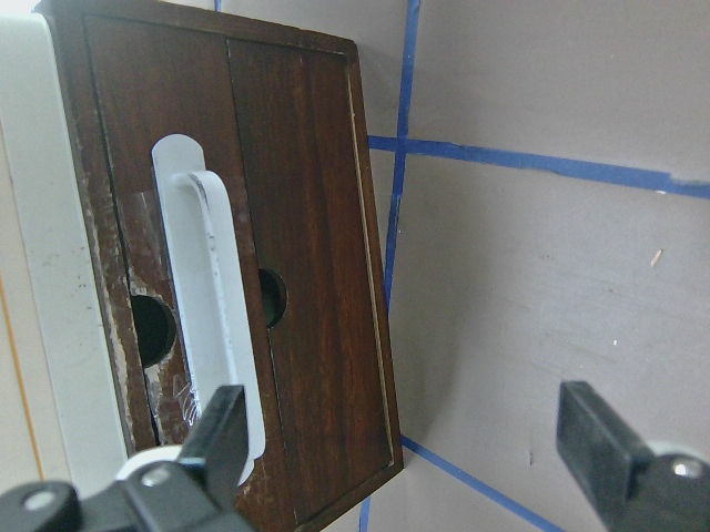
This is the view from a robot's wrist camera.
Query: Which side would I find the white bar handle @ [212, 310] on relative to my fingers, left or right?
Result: left
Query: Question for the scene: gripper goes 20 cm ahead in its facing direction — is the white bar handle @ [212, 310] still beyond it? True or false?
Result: false
